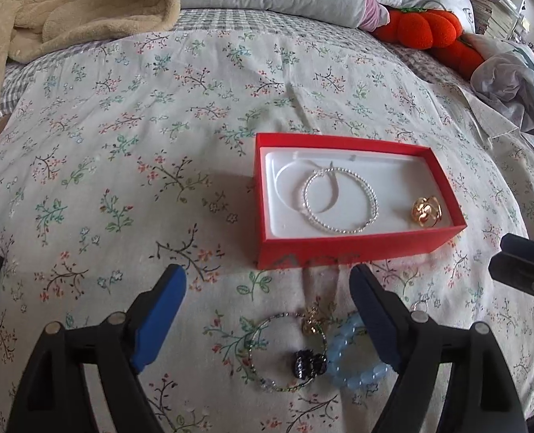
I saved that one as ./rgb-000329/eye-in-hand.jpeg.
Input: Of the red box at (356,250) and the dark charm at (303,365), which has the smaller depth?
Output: The dark charm
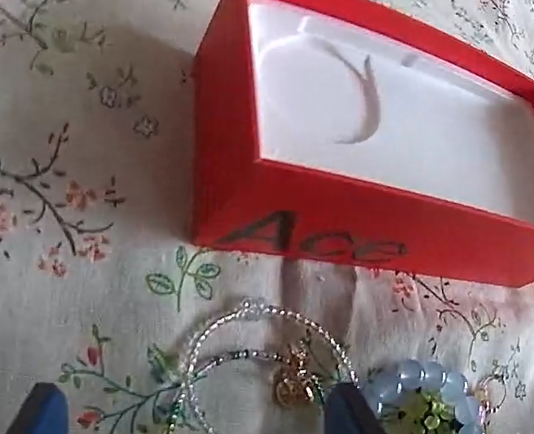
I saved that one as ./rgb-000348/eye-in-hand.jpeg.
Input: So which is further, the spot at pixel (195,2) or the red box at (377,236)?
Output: The spot at pixel (195,2)
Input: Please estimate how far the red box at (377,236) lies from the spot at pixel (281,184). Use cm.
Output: 5.1cm
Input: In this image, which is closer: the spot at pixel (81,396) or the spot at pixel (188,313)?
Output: The spot at pixel (81,396)
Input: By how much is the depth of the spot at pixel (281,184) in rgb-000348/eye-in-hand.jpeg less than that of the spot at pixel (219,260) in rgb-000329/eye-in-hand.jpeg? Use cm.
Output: 4.8cm
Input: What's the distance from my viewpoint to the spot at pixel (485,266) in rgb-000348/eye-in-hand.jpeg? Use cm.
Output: 20.5cm
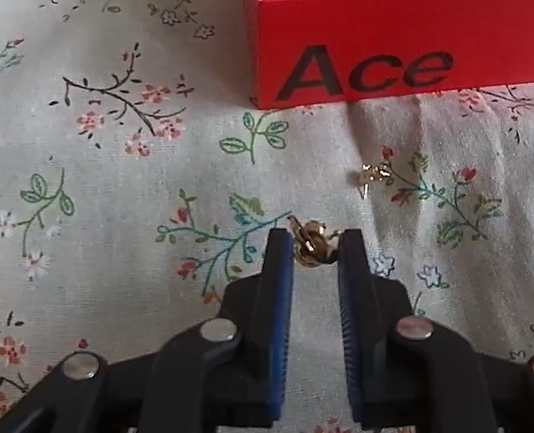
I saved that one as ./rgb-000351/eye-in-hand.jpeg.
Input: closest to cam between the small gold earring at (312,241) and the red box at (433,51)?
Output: The small gold earring
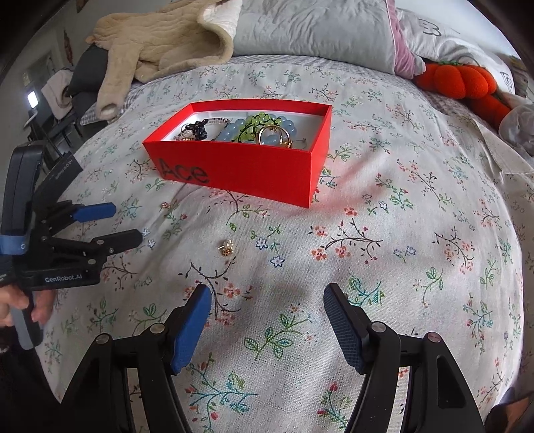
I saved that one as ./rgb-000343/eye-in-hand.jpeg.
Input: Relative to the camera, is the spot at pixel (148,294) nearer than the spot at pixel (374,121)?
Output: Yes
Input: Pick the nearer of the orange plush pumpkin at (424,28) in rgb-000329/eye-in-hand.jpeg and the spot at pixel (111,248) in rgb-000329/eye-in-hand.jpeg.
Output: The spot at pixel (111,248) in rgb-000329/eye-in-hand.jpeg
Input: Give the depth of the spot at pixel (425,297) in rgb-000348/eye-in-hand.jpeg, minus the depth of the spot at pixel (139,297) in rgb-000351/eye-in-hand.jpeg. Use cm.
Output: 6.3cm
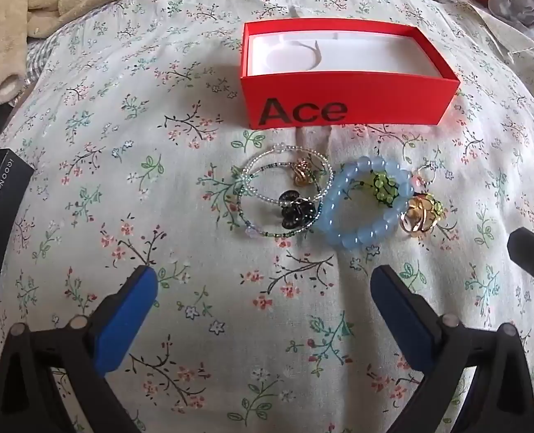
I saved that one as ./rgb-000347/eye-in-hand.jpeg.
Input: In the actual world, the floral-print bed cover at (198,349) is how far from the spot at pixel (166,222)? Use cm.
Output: 9.3cm
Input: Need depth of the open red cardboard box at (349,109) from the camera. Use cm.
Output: 17.8cm
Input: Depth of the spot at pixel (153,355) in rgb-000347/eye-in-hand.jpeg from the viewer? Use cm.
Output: 13.3cm
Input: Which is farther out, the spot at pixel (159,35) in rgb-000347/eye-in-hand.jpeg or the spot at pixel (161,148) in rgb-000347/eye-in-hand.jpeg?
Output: The spot at pixel (159,35) in rgb-000347/eye-in-hand.jpeg
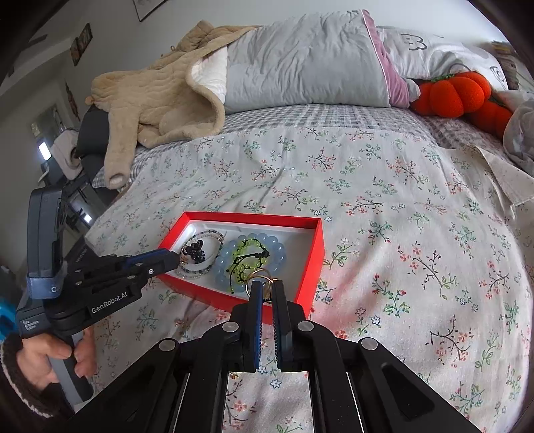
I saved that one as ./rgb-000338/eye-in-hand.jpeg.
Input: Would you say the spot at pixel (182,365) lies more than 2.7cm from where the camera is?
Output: Yes
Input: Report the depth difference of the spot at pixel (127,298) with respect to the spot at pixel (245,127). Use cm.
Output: -35.7cm
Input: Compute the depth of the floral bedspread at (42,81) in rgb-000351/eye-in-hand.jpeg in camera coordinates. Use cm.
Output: 16.4cm
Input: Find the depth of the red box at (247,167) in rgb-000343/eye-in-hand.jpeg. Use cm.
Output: 15.4cm
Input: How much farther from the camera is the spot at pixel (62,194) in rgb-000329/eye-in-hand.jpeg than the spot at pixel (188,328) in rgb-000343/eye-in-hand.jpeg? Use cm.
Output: 10.6cm
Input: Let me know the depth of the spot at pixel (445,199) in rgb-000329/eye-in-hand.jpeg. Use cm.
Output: 18.6cm
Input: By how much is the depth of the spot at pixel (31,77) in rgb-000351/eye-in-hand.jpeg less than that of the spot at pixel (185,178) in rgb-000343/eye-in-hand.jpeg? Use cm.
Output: 3.4cm
